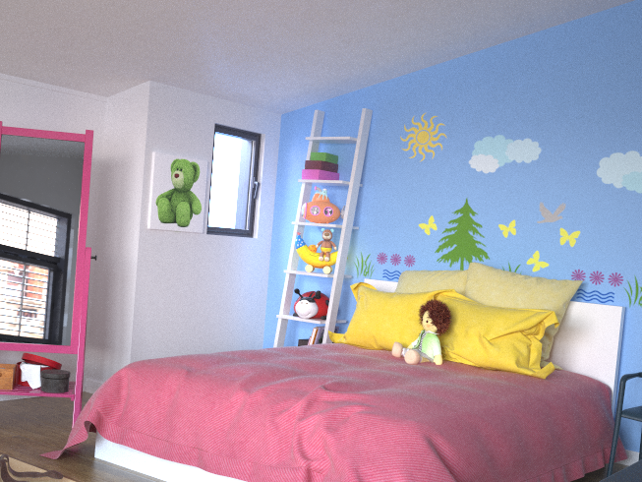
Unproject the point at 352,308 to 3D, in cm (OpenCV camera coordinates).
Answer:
(20, 43, 551)

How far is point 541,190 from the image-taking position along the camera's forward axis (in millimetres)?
4847

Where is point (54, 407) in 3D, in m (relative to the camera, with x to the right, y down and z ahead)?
(-1.45, 0.90, 4.62)

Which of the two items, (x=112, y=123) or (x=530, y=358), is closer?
(x=530, y=358)

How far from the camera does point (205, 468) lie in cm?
321

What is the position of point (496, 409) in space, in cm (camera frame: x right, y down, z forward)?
(69, 66, 342)

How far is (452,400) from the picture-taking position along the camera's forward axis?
334cm

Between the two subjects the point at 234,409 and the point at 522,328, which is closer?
the point at 234,409

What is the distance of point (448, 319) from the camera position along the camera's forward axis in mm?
4258

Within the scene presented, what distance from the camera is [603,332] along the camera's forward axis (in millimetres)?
4525

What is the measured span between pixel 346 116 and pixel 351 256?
0.89 m

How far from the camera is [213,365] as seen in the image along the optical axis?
3.68m

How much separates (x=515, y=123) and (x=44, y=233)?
262 centimetres

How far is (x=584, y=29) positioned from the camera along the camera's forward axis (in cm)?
476

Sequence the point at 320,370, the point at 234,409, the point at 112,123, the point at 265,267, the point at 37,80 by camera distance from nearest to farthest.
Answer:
1. the point at 234,409
2. the point at 320,370
3. the point at 37,80
4. the point at 112,123
5. the point at 265,267

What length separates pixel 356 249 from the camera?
5518 millimetres

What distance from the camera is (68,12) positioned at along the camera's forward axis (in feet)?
12.8

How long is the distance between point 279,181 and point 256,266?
1.96 feet

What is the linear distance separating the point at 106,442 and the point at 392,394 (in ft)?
4.24

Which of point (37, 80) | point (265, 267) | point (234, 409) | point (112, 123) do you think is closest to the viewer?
point (234, 409)

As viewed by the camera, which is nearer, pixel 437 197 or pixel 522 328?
pixel 522 328

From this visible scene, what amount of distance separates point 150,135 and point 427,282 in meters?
1.77

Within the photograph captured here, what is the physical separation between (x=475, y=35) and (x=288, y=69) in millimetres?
1047
